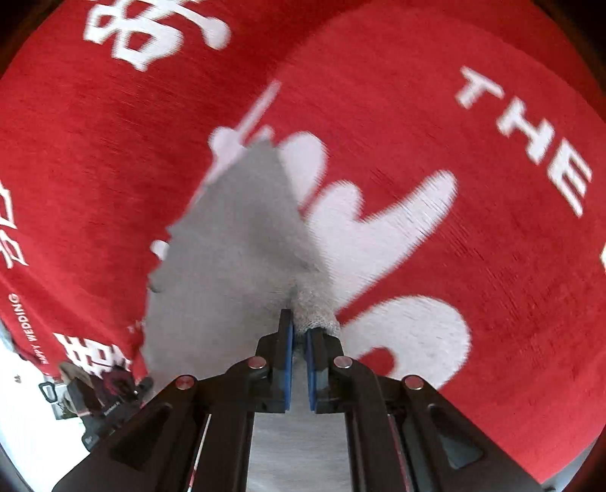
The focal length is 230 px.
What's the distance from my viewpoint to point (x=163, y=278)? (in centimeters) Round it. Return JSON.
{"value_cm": 28}
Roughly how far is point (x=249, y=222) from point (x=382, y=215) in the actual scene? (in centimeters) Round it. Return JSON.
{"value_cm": 10}
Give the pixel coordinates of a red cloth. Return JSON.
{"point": [455, 265]}
